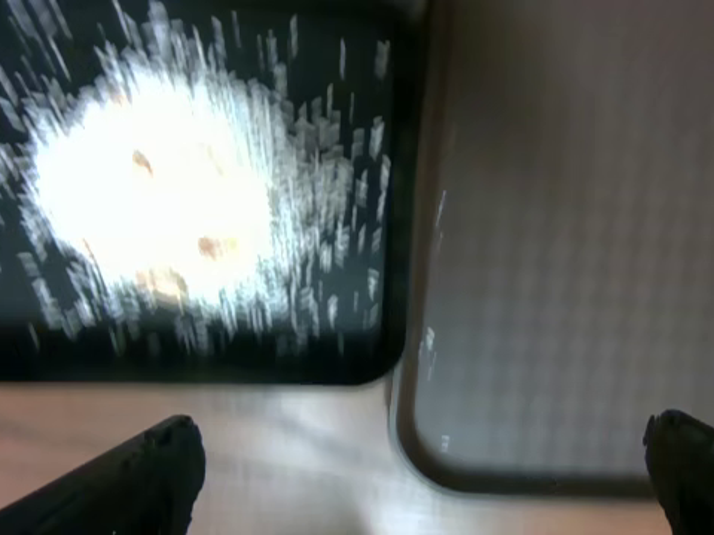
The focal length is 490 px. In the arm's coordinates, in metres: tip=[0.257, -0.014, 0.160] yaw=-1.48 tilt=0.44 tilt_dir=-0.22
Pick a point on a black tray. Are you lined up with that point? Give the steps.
Black tray: at (345, 349)
Where the gripper would land: (375, 319)
Offset right in the image ≈ -0.016 m
Offset up in the image ≈ -0.017 m
Image right, in the arm's axes = (cos(yaw), sin(yaw)) = (cos(-1.48), sin(-1.48)) = (0.091, -0.996)
Image up, in the arm's axes = (-sin(yaw), cos(yaw)) = (0.996, 0.091)
Move = offset right · image right + offset up · image up = -0.016 · (0.091, -0.996) + (-0.017) · (0.996, 0.091) = (-0.018, 0.014) m
Goal = tip + move = (0.257, -0.014) + (-0.018, 0.014) = (0.239, 0.000) m
Distance to move = √((-0.018)² + 0.014²) = 0.023 m
Lined up (within 0.02 m)? 0.023 ≥ 0.02, so no
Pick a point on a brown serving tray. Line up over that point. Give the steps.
Brown serving tray: at (641, 223)
Where the gripper would land: (375, 319)
Offset right in the image ≈ 0.150 m
Offset up in the image ≈ 0.054 m
Image right, in the arm's axes = (cos(yaw), sin(yaw)) = (cos(-1.48), sin(-1.48)) = (0.091, -0.996)
Image up, in the arm's axes = (-sin(yaw), cos(yaw)) = (0.996, 0.091)
Move = offset right · image right + offset up · image up = 0.150 · (0.091, -0.996) + 0.054 · (0.996, 0.091) = (0.067, -0.144) m
Goal = tip + move = (0.257, -0.014) + (0.067, -0.144) = (0.324, -0.158) m
Distance to move = √(0.067² + (-0.144)²) = 0.159 m
Already lined up (within 0.02 m)? 0.159 ≥ 0.02, so no
